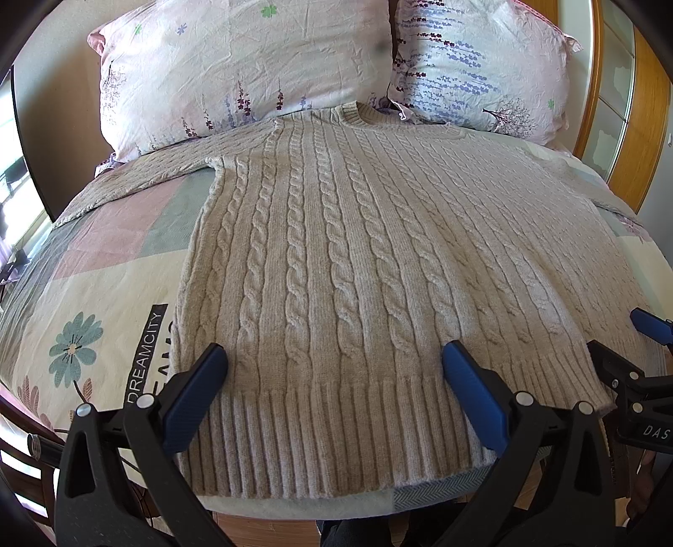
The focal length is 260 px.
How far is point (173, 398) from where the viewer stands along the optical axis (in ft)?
0.221

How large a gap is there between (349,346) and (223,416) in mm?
66

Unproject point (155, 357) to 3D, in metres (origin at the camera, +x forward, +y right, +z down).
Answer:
(0.116, -0.102, 0.046)

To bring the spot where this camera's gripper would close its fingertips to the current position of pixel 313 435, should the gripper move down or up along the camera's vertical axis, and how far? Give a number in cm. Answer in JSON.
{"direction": "down", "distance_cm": 3.0}

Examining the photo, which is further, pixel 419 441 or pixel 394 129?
pixel 394 129

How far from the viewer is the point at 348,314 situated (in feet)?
0.411

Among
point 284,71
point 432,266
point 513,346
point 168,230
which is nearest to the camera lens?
point 513,346

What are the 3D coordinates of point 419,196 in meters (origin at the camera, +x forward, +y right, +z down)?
(0.195, 0.069, -0.065)

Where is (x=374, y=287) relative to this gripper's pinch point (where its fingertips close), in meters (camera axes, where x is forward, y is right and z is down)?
(0.005, 0.022, -0.029)

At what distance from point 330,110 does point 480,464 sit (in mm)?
449

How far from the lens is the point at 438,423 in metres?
0.091

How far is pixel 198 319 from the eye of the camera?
0.123m

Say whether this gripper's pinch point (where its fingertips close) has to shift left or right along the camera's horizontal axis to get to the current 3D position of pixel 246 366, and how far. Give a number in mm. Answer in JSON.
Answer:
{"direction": "left", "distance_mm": 40}

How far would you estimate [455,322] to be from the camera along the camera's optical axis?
0.391 feet

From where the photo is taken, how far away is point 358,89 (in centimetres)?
33.7

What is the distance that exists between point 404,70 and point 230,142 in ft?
1.104

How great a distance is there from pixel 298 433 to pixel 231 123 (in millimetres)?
447

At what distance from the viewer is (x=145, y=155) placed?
0.348m

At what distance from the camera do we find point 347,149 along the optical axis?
257mm

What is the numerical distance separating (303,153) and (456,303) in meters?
0.212

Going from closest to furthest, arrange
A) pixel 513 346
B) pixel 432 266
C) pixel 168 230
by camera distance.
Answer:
1. pixel 513 346
2. pixel 432 266
3. pixel 168 230

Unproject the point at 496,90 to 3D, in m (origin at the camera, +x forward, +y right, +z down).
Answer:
(0.313, 0.301, -0.346)

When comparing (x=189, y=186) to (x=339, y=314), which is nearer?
(x=339, y=314)

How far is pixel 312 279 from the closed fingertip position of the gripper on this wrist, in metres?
0.036

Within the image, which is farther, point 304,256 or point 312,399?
point 304,256

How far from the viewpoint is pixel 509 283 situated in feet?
0.441

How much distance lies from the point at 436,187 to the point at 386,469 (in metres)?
0.212
